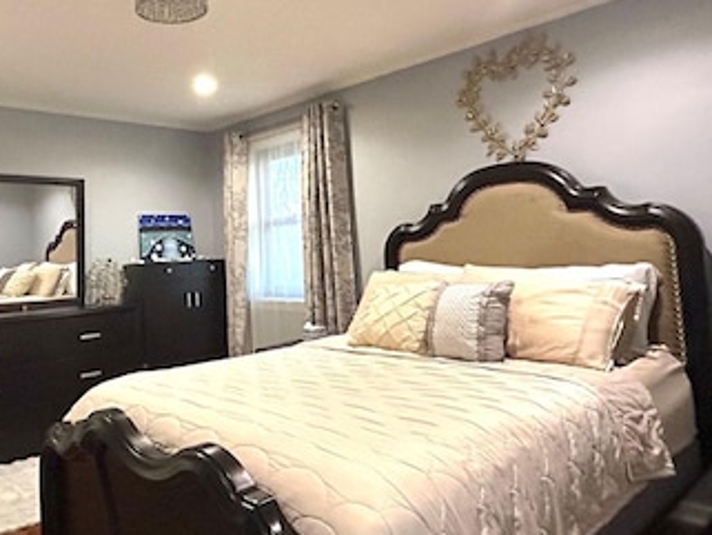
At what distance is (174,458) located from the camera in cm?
149

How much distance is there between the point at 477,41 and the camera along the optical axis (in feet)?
11.1

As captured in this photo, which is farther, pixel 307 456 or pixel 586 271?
pixel 586 271

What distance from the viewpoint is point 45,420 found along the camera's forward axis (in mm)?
3698

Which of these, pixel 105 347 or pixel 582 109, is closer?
pixel 582 109

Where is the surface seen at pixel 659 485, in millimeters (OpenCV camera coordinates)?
(1009, 726, 2333)

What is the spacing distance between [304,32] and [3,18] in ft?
4.91

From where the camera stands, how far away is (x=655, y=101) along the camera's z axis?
2891 mm

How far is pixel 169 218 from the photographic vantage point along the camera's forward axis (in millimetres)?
4827

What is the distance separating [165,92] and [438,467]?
11.1ft

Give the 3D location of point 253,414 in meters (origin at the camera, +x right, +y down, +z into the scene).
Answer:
(-0.31, 0.41, 1.74)

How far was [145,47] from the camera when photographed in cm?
308

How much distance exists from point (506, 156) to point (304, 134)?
1414 millimetres

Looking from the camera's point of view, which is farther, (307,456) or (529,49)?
(529,49)

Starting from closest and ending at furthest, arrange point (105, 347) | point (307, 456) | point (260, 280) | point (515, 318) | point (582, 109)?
point (307, 456)
point (515, 318)
point (582, 109)
point (105, 347)
point (260, 280)

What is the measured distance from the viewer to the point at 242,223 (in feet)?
15.5

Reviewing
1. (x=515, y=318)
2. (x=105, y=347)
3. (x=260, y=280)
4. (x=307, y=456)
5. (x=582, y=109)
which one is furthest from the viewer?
(x=260, y=280)

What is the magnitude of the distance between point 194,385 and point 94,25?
1.86m

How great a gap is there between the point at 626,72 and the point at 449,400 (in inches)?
76.5

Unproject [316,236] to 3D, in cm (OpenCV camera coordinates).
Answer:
(-30, -23, 408)

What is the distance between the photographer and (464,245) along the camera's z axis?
11.0 feet

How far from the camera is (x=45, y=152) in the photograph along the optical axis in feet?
13.5

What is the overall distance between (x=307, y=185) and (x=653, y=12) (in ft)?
7.13
